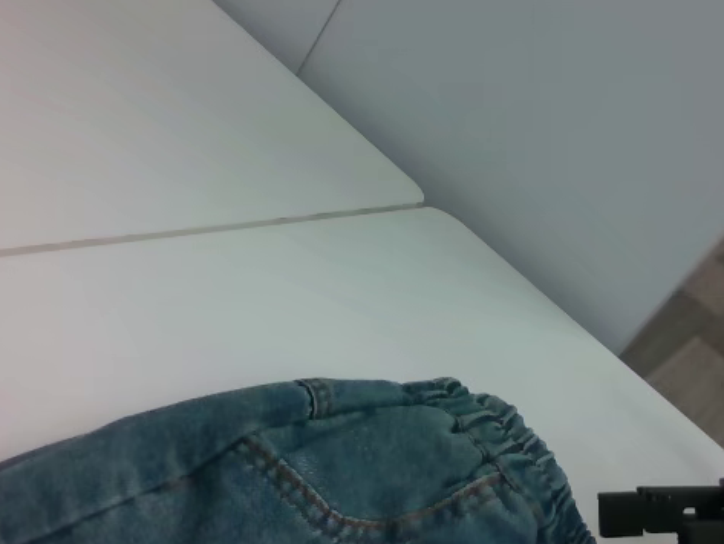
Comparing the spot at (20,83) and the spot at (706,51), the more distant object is the spot at (706,51).
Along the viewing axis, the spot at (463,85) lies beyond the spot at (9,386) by 0.414 metres.
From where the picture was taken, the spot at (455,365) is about 0.552 metres away.
